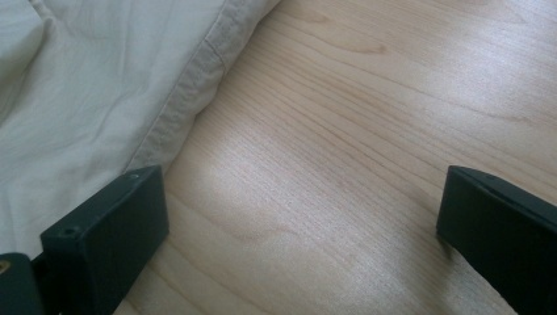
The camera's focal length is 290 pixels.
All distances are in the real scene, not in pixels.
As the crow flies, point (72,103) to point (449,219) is 130 millimetres.
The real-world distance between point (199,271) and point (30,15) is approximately 134 millimetres.
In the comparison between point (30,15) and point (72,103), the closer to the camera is point (72,103).
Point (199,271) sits 89 millimetres from the camera.
